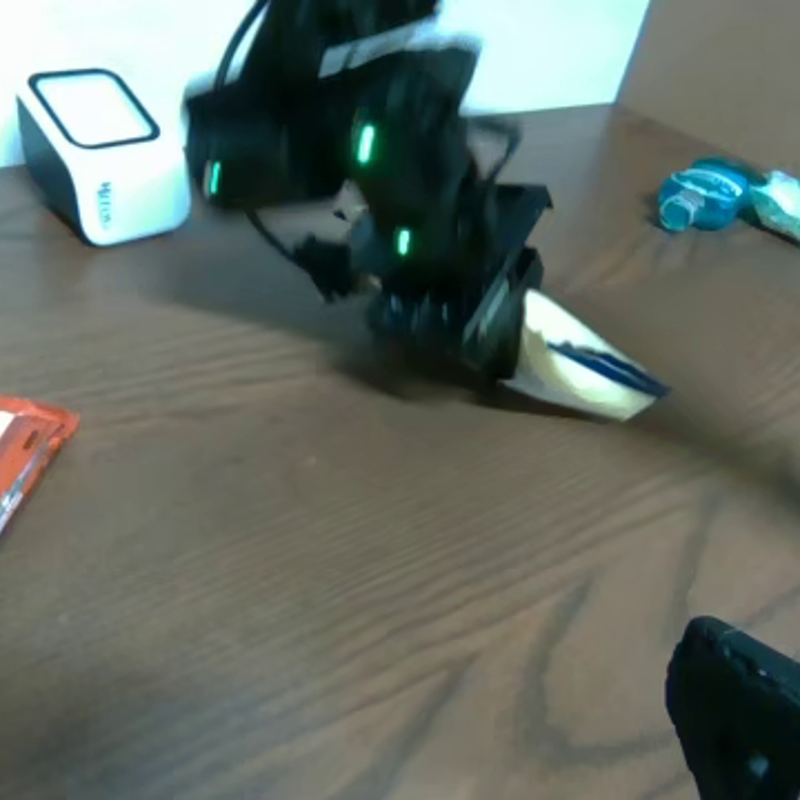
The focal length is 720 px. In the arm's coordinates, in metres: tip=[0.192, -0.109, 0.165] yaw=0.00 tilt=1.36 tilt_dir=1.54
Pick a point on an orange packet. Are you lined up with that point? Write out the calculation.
Orange packet: pixel (12, 434)
Going straight down, the gripper lands: below the picture
Offset right in the picture ~ -0.130 m
Offset up in the picture ~ 0.215 m
Picture right, in the arm's axes = (cos(yaw), sin(yaw)) = (cos(0.00), sin(0.00)) = (1.000, 0.000)
Picture up, in the arm's axes = (-sin(yaw), cos(yaw)) = (0.000, 1.000)
Move = offset right * picture right + offset up * picture up = -0.130 * (1.000, 0.000) + 0.215 * (0.000, 1.000) = (-0.130, 0.215) m
New position = tip + move = (0.192, -0.109) + (-0.130, 0.215) = (0.062, 0.106) m
Length of the move = sqrt((-0.130)**2 + 0.215**2) = 0.251 m
Lined up (within 0.02 m)? 0.251 >= 0.02, so no
